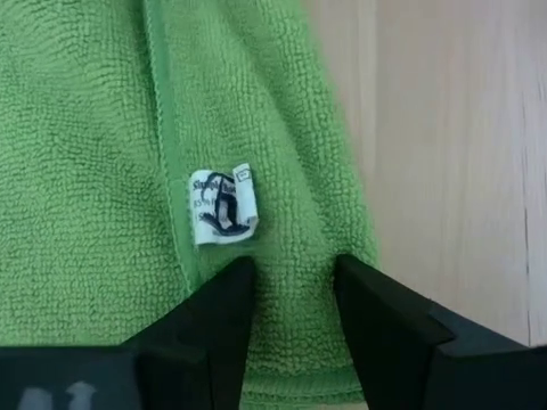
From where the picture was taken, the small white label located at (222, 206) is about 10.3 cm away.
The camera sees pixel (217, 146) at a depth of 10.8 cm.
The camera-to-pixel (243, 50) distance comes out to 11.2 cm.
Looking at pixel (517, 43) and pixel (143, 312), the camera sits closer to pixel (143, 312).
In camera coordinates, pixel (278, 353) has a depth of 9.8 cm.
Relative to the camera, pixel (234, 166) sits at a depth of 10.6 cm.
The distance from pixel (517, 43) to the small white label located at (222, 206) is 11.5 cm.
